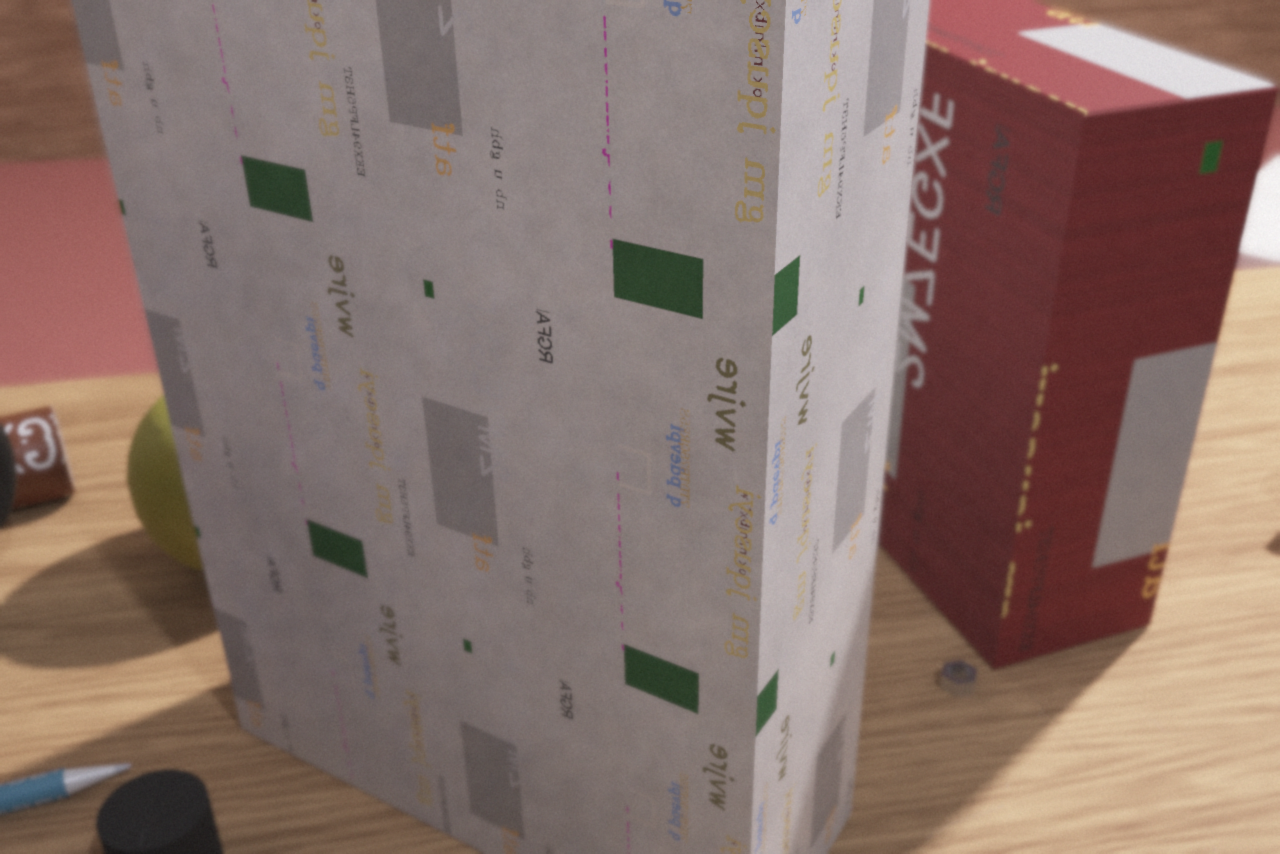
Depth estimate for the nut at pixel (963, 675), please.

Approx. 374mm

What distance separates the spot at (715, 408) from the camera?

Approx. 218mm

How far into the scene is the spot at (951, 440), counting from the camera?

Approx. 375mm

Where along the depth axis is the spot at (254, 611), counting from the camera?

Approx. 329mm

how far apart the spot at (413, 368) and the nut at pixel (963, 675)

Approx. 202mm

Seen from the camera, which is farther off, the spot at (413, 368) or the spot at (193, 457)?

The spot at (193, 457)

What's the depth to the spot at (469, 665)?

Approx. 289mm

